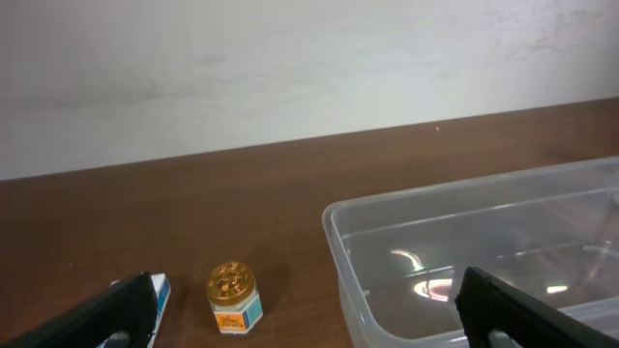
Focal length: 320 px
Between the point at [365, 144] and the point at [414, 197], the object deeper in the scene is the point at [365, 144].
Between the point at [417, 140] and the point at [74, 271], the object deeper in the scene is the point at [417, 140].
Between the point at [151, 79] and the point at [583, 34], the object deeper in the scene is the point at [583, 34].
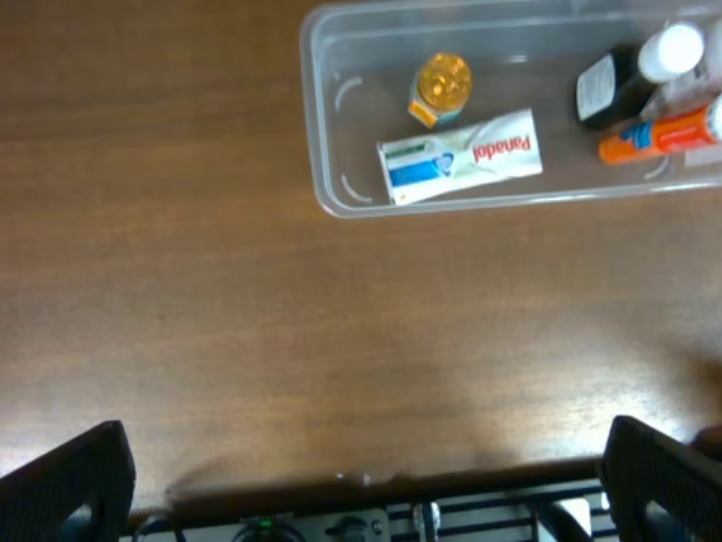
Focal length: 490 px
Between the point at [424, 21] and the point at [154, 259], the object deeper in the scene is the point at [154, 259].
